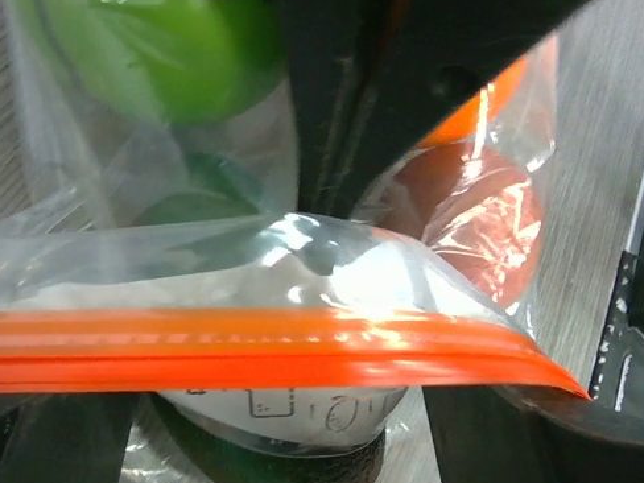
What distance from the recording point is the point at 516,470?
0.286 feet

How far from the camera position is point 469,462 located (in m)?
0.108

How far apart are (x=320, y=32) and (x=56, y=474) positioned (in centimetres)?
9.1

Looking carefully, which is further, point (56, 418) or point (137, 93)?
point (137, 93)

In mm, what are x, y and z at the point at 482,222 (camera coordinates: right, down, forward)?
(51, -6, 168)

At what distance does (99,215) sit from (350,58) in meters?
0.094

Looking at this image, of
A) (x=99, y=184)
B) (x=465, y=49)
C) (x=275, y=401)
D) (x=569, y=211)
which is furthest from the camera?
(x=569, y=211)

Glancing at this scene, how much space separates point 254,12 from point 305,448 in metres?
0.095

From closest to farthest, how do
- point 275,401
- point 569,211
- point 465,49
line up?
point 465,49, point 275,401, point 569,211

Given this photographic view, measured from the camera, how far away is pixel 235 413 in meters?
0.109

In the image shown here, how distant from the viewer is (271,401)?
106 millimetres

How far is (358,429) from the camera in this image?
0.118m

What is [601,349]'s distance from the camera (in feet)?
0.907

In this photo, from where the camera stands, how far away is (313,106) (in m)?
0.110

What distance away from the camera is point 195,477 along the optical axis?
5.87 inches

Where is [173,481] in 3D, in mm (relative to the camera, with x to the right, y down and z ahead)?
(-44, 71, 146)

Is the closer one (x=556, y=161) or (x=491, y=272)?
(x=491, y=272)

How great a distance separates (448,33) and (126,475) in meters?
0.136

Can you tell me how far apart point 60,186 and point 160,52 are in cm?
6.4

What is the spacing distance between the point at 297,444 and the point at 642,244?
0.959 ft

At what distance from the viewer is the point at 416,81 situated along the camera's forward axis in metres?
0.092

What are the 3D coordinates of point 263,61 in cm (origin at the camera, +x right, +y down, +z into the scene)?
(-1.3, -3.9, 11.3)
